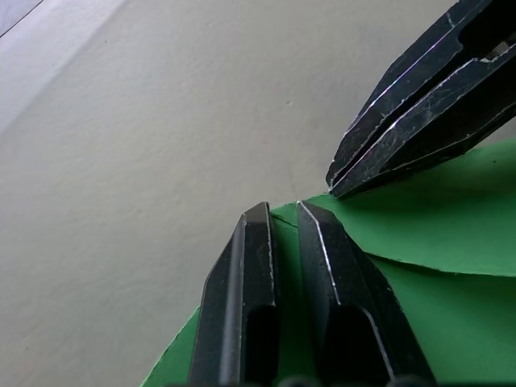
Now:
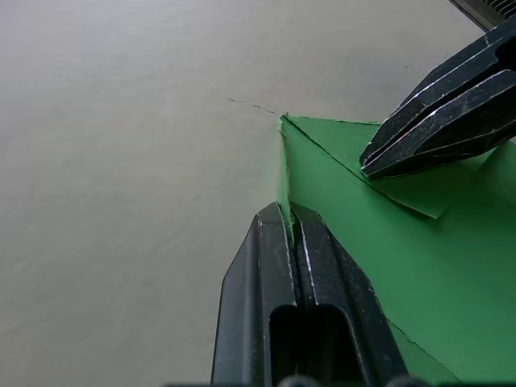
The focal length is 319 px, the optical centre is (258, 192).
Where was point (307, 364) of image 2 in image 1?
on the gripper
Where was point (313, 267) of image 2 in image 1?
on the gripper
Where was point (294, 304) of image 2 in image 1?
on the gripper
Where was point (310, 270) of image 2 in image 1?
on the gripper
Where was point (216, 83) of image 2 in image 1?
hidden
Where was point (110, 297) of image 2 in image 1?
out of view
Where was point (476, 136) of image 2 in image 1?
on the gripper
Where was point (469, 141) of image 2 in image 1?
on the gripper
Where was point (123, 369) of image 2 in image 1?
out of view
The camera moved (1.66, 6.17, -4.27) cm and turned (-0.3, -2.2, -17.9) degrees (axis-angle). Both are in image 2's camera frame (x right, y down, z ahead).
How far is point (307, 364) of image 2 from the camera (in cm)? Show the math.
In image 1: it moves with the camera, so can't triangulate
Estimated depth: about 6.3 cm
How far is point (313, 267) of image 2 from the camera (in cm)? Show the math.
In image 1: it moves with the camera, so can't triangulate
Estimated depth: about 6.5 cm
